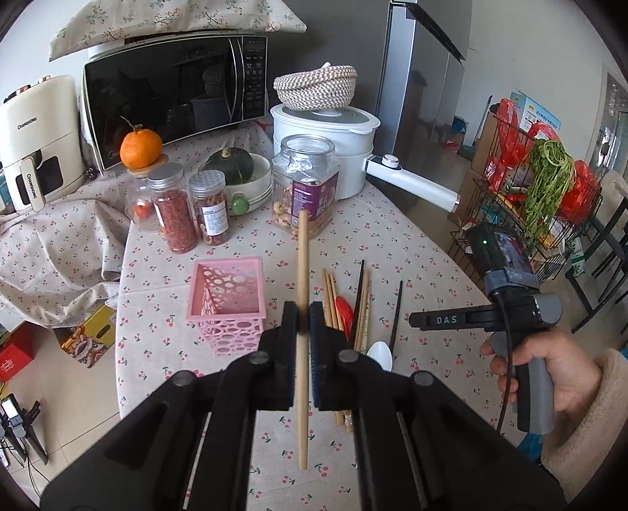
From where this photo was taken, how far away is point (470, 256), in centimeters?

59.2 cm

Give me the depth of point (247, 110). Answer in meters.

0.538 m

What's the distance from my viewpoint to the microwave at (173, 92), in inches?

14.7 in

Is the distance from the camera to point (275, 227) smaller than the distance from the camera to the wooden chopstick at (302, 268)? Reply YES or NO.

NO

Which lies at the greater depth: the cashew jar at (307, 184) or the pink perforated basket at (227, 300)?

the cashew jar

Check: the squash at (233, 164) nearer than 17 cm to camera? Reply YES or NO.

NO

